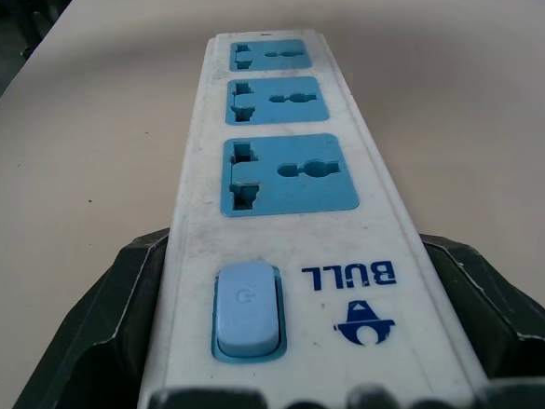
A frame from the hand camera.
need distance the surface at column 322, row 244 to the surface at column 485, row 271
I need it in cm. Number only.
3.1

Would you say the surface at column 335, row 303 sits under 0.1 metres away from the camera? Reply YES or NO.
YES

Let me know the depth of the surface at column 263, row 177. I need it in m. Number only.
0.091

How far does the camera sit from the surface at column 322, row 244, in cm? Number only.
7.6

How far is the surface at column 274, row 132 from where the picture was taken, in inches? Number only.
4.2

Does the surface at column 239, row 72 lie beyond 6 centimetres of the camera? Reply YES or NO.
YES

